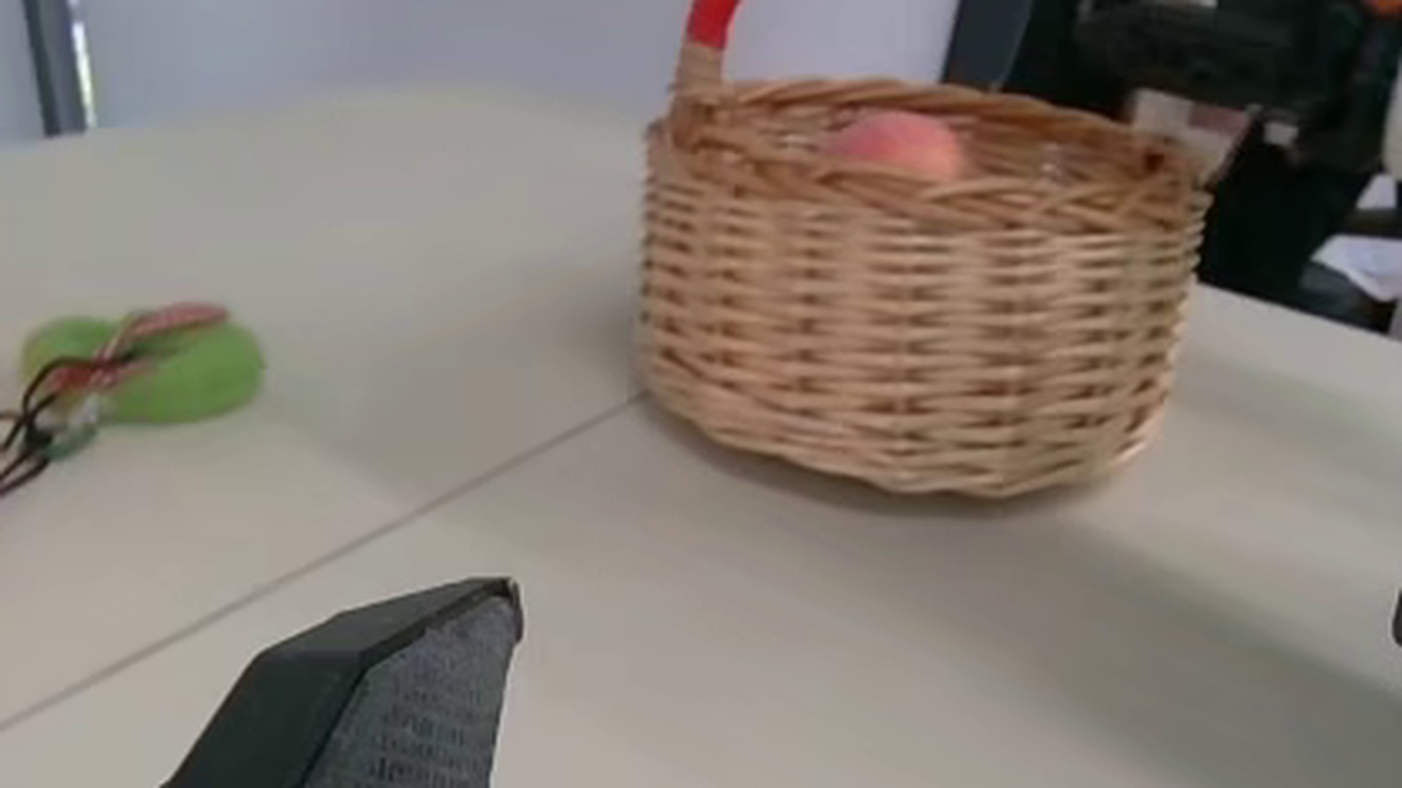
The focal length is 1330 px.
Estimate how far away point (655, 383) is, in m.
0.455
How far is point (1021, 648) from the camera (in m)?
0.365
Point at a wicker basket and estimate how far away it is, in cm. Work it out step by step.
Location: (883, 326)
Edges: (682, 67), (1197, 175)
Apparent span = √((1197 - 682)² + (175 - 67)²) = 526 px
Real span ≈ 17.0 cm
Depth = focal length × real span / apparent span = 1330 × 17.0 / 526 = 43.0 cm
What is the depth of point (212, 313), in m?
0.436
